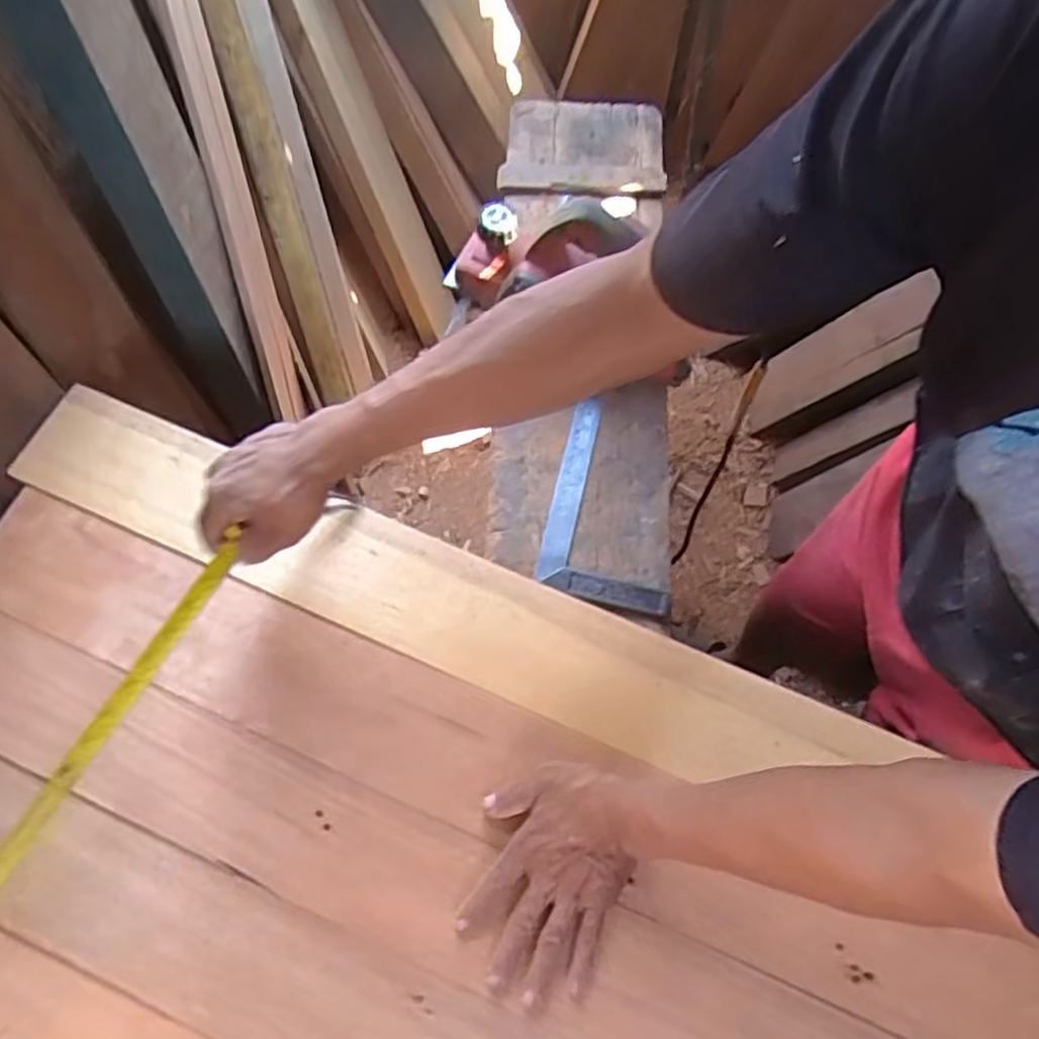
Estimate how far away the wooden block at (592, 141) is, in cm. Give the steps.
Endpoints: (496, 173), (666, 177)
Physical size ≈ 20.6 cm
Size in the image = √((666 - 496)² + (177 - 173)²) = 170 px
Focal length ≈ 760 px
Distance from the camera = focal length × physical size / size in the image = 760 × 20.6 / 170 = 92.1 cm
